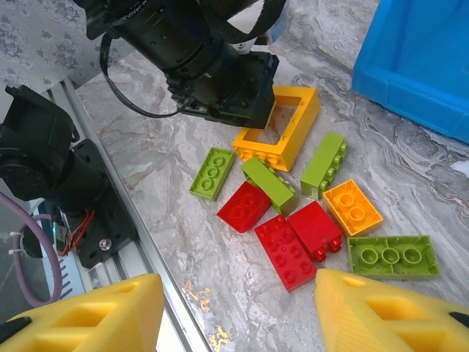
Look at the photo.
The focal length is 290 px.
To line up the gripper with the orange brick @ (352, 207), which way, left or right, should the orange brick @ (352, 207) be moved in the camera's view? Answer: left
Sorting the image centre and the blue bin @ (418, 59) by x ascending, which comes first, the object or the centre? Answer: the centre
